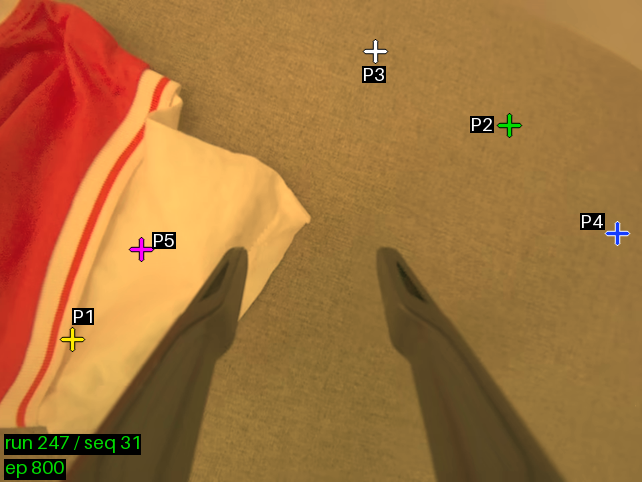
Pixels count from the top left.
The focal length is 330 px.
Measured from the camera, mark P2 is 0.189 m away.
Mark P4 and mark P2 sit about 0.096 m from each other.
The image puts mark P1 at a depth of 0.130 m.
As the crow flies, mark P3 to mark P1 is 0.202 m.
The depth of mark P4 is 0.199 m.
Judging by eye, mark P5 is 0.138 m from the camera.
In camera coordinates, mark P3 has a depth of 0.176 m.
